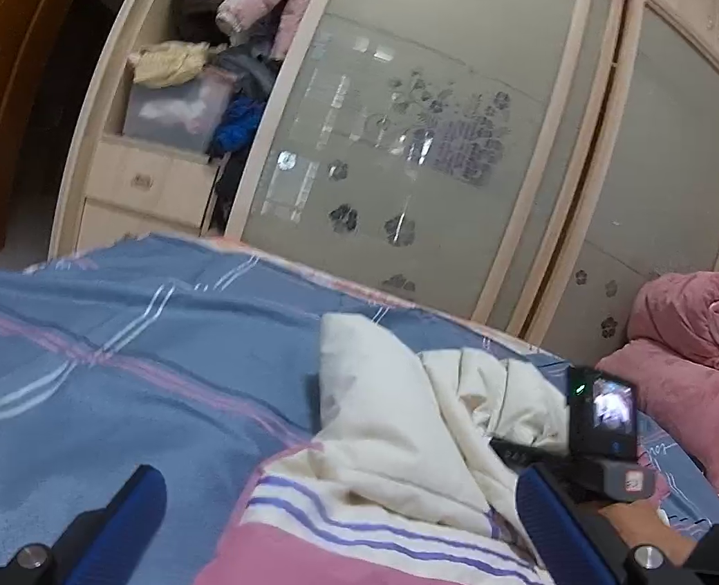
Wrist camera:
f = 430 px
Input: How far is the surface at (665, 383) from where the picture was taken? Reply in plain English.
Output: Along the camera's viewing axis, the surface at (665, 383) is 0.905 m out.
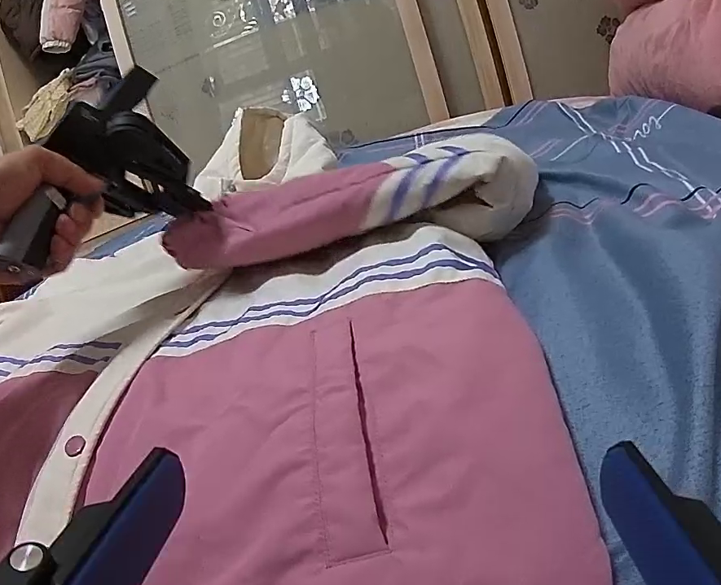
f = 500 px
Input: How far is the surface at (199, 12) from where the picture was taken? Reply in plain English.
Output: Along the camera's viewing axis, the surface at (199, 12) is 1.185 m out.
